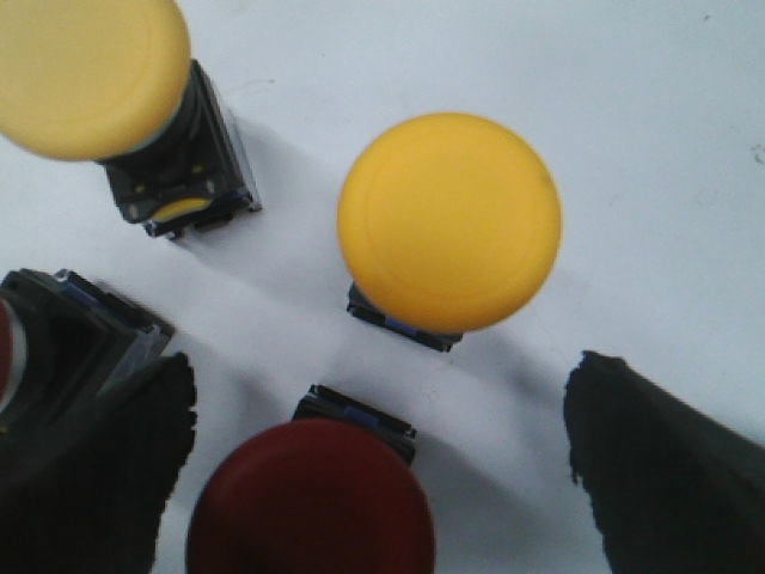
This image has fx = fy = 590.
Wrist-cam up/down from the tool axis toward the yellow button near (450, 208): up
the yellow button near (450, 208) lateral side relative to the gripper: right
